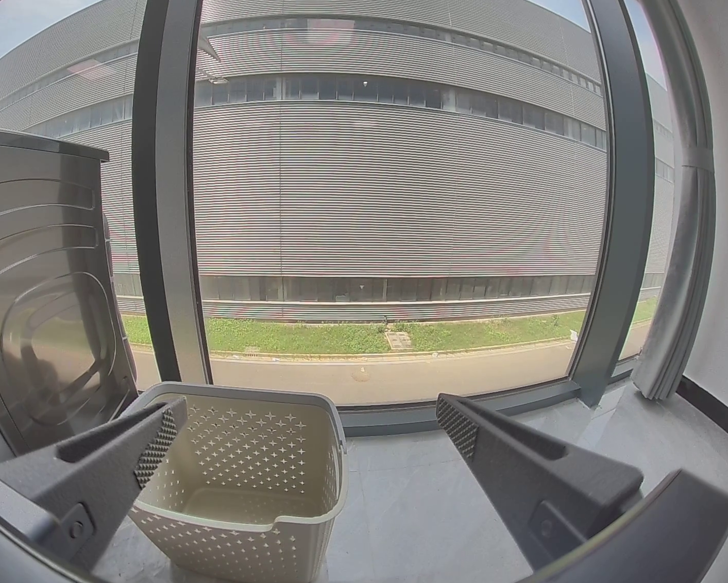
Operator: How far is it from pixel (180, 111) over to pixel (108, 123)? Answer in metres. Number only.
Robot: 0.283
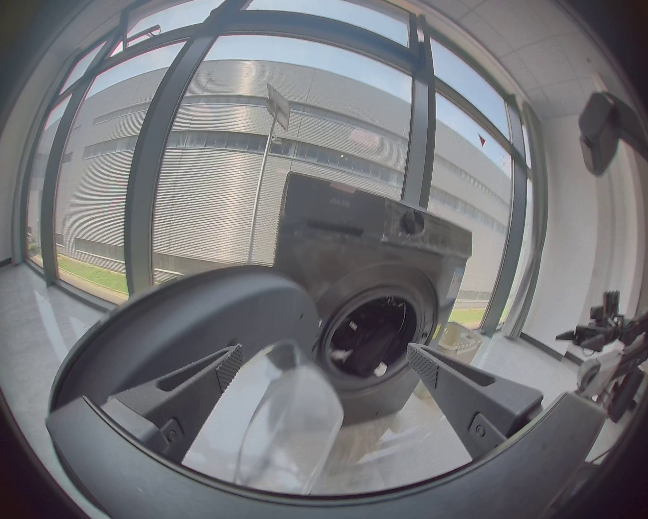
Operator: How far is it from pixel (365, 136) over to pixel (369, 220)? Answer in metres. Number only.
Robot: 0.827
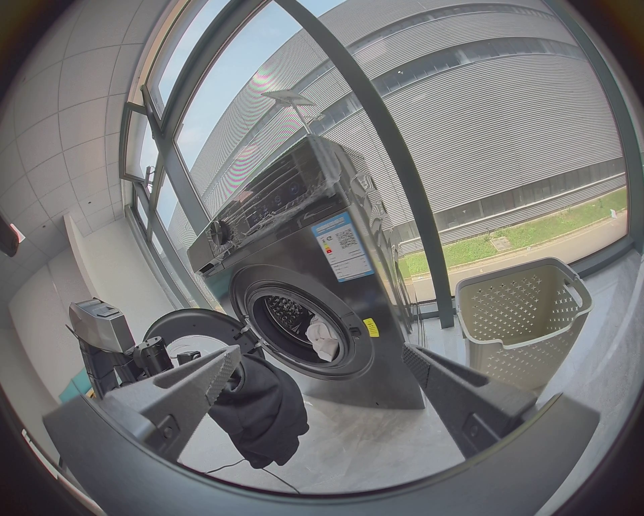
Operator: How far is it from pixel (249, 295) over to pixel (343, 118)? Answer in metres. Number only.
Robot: 0.772
